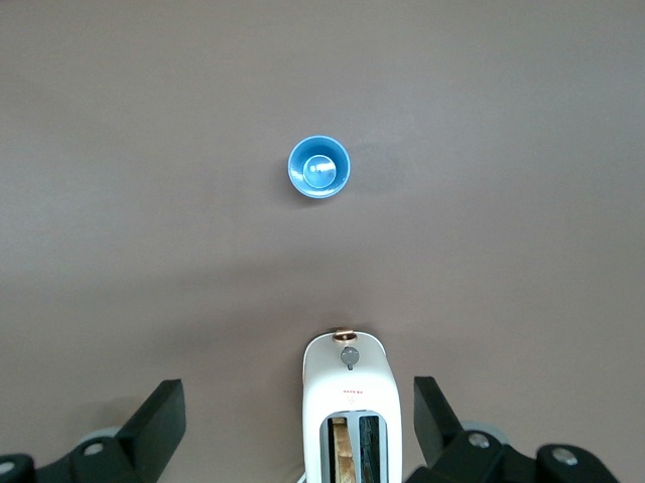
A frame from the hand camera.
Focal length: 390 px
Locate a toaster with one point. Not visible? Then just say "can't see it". <348, 404>
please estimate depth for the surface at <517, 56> Approximately 59.3 cm.
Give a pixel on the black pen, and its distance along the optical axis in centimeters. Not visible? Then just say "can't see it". can't see it
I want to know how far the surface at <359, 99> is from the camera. Approximately 60.5 cm.
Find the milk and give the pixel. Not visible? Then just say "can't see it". can't see it
